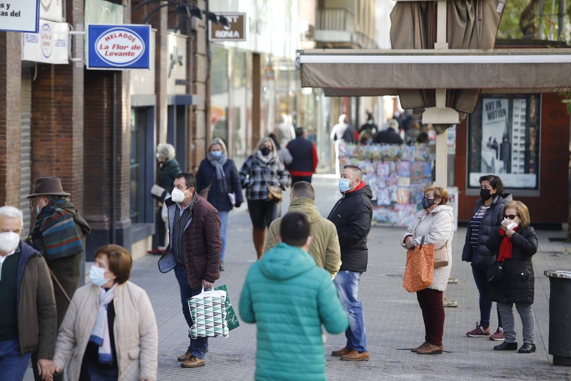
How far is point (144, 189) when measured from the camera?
29.1 m

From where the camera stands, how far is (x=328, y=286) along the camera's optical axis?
31.0ft

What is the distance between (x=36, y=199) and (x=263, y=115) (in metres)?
39.7

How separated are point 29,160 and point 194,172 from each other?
13.0m

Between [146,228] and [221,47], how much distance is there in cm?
1428

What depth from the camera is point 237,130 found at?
154ft

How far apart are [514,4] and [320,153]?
1141 centimetres

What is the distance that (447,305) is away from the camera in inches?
829

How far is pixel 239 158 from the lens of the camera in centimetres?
4759

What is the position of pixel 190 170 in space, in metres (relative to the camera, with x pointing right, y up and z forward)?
(-1.84, 0.38, 35.19)

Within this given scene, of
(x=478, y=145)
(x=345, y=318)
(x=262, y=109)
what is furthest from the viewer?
(x=262, y=109)

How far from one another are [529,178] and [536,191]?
1.07ft

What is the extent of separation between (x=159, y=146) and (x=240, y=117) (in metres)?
21.3

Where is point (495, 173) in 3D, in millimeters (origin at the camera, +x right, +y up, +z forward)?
(4019, 320, 34687)

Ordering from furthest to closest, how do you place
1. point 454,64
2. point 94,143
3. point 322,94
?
point 322,94 → point 94,143 → point 454,64

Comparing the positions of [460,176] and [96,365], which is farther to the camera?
[460,176]

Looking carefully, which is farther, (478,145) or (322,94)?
(322,94)

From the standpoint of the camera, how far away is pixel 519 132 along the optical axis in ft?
113

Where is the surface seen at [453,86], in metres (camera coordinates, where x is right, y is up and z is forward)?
(1.91, 1.18, 20.59)

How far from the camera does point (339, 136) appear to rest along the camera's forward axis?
5178 cm

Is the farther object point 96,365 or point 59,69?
point 59,69

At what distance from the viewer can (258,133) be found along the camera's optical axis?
5212 centimetres

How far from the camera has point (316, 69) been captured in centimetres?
2048
